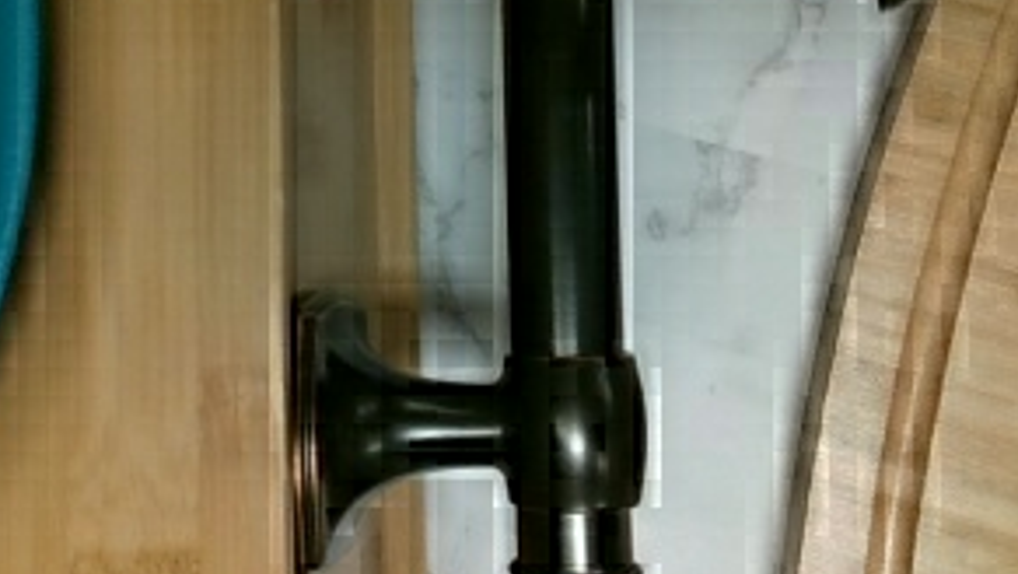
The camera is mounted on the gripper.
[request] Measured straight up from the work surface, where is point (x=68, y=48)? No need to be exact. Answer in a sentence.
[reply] Its height is 0.13 m.
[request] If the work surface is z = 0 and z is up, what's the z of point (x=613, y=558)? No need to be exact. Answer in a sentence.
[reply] Its height is 0.09 m.
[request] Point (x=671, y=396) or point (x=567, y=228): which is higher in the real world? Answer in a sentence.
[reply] Point (x=567, y=228) is higher.
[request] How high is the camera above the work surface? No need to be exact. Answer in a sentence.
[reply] It's 0.29 m up.
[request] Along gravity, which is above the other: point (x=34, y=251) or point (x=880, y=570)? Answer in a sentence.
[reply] It's point (x=34, y=251).
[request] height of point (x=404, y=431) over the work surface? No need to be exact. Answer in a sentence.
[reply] Its height is 0.09 m.
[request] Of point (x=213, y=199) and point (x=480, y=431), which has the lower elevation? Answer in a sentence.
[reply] It's point (x=480, y=431).
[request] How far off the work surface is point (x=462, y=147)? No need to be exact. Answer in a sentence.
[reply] Its height is 0.00 m.
